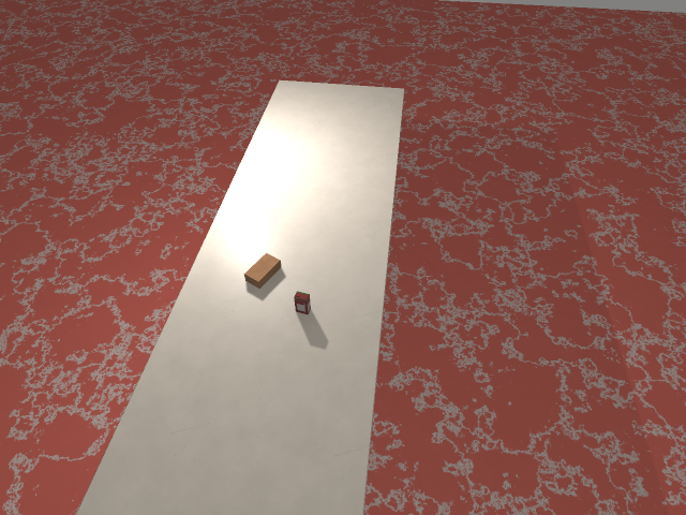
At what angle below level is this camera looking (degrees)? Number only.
48
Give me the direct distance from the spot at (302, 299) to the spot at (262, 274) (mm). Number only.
155
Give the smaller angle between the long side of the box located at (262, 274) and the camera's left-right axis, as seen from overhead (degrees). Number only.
56
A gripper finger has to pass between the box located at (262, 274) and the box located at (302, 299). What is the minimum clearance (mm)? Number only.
114
